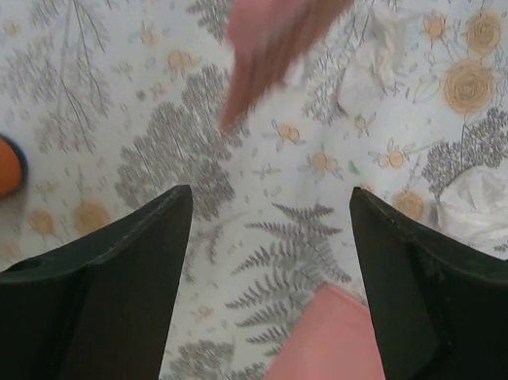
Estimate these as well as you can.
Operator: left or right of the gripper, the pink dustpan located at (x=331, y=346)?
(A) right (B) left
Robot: A
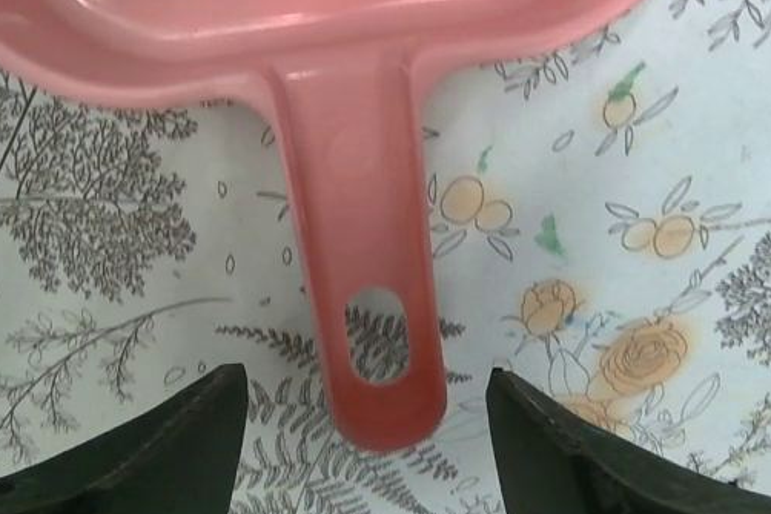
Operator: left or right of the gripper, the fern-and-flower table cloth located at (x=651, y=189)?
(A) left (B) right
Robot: B
